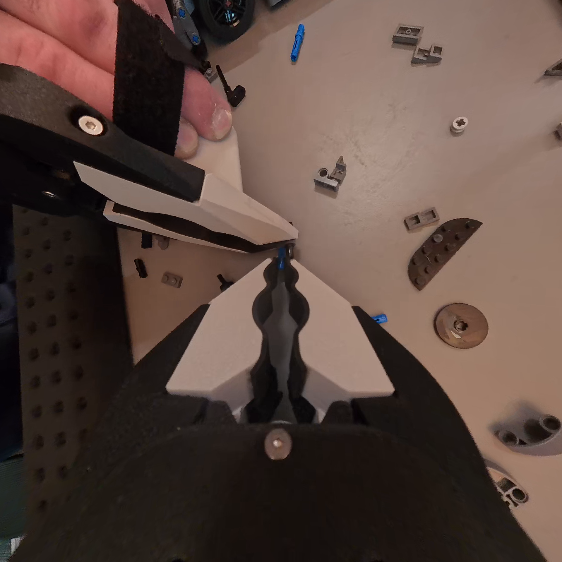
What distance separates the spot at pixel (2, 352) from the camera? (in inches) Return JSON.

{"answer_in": 8.4}

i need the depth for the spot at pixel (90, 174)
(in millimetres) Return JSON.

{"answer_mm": 85}

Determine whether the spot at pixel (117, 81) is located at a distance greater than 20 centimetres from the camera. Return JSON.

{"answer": false}

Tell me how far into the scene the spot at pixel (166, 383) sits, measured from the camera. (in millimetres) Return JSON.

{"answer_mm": 65}

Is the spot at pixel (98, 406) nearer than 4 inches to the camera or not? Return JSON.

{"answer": false}

